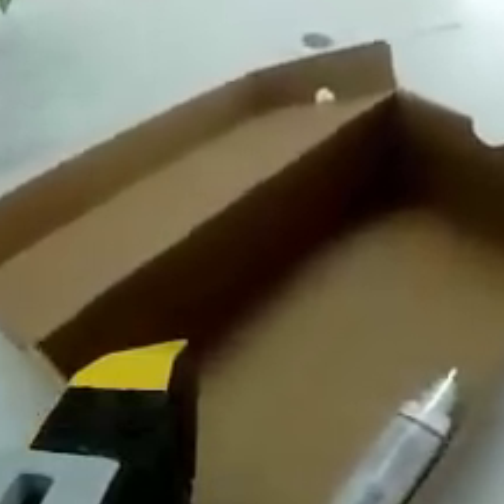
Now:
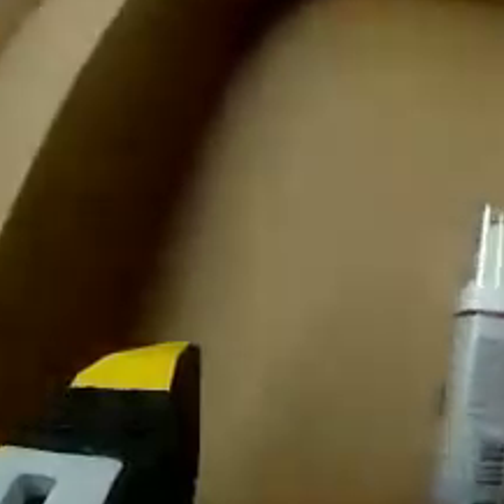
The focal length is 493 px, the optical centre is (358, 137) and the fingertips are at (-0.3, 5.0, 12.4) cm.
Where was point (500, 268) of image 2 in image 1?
[436, 401]
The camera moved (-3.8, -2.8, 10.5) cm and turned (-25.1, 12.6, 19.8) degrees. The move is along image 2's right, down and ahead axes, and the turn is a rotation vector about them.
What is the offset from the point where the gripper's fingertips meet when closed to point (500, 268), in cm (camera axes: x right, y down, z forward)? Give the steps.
Match in image 1: (436, 401)
Lens distortion: too large to triangulate
Estimated depth: about 16.0 cm
Right of the camera: about 4.9 cm
Down from the camera: about 4.5 cm
From the fingertips = (right, down, depth) - fingertips = (4.9, 4.5, 16.0) - (-0.3, 5.0, 12.4) = (5.2, -0.5, 3.6) cm
Between the fingers? no
